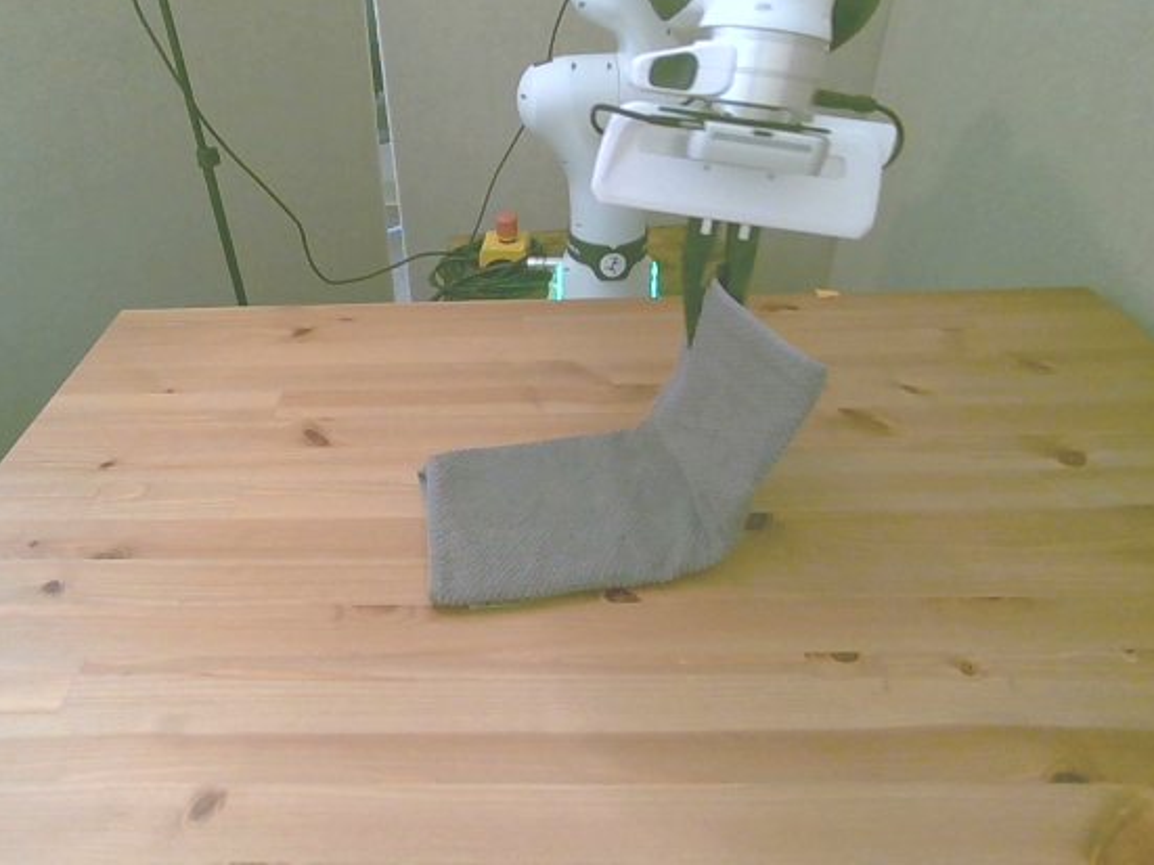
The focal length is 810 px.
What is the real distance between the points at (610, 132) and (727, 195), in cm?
9.4
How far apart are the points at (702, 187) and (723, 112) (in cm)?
5.2
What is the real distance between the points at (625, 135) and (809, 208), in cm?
13.9
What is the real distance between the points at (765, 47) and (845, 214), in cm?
13.1
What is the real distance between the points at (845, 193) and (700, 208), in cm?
9.8
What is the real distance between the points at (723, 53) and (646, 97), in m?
0.06
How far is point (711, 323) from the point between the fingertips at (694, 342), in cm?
2.3
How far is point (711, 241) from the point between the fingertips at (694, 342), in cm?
8.1
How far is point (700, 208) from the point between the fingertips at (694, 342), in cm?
10.6
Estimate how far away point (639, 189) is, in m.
0.58
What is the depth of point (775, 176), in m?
0.56
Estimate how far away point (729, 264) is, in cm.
59.3
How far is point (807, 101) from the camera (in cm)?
53.8
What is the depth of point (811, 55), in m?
0.52
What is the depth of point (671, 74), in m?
0.54
